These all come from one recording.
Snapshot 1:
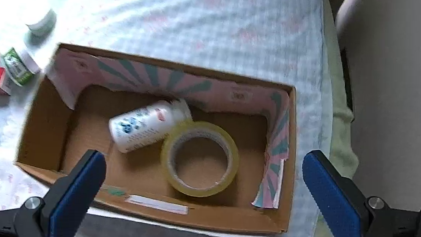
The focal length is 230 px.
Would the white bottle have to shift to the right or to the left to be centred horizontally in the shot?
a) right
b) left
a
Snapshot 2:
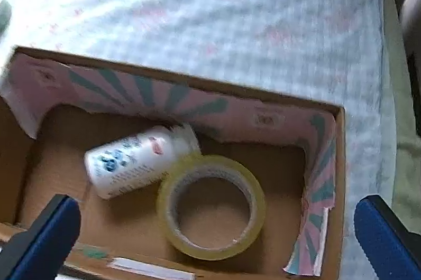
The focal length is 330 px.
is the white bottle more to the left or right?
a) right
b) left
b
